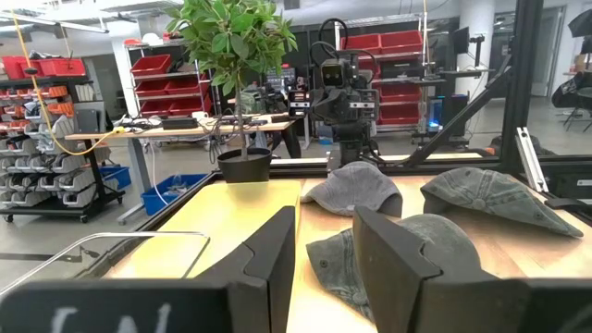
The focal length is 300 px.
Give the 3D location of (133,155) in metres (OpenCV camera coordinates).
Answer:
(-1.607, -0.133, 2.904)

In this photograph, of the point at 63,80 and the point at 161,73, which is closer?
the point at 63,80

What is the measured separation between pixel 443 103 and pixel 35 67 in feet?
13.885

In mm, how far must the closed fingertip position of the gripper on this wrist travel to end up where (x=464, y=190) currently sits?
449

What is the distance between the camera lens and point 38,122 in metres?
2.468

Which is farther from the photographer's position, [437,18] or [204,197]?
[437,18]

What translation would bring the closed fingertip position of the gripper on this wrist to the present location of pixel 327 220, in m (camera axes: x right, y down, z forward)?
(0.043, 0.074, 0.436)

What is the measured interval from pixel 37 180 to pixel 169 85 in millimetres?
2686

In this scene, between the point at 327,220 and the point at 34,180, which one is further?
the point at 34,180

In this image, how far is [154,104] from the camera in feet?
16.492

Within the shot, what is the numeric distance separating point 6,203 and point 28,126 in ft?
3.160

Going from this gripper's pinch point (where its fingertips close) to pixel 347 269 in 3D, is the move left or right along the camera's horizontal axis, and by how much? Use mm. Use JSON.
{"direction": "right", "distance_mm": 51}

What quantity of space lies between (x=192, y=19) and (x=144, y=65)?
16.936 feet

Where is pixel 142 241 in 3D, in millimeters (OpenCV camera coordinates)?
(-273, 127, 522)

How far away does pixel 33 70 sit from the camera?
2.326 meters

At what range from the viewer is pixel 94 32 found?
4896 millimetres

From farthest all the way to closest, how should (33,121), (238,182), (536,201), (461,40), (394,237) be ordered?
(461,40), (33,121), (238,182), (536,201), (394,237)

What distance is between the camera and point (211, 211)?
1.990 feet

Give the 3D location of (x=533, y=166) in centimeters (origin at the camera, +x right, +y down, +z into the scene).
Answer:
(49.0, -0.5, 61.8)

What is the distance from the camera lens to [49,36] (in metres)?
4.532

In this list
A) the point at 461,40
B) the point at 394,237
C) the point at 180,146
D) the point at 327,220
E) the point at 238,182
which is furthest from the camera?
the point at 180,146

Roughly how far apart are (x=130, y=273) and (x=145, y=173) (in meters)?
2.913

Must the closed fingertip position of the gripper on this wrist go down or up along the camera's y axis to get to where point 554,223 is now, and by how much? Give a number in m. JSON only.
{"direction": "down", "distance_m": 0.058}

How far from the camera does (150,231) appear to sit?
1.731ft

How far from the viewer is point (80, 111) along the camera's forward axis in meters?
2.534

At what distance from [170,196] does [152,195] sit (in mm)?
179

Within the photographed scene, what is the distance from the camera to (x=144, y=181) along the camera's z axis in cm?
303.1
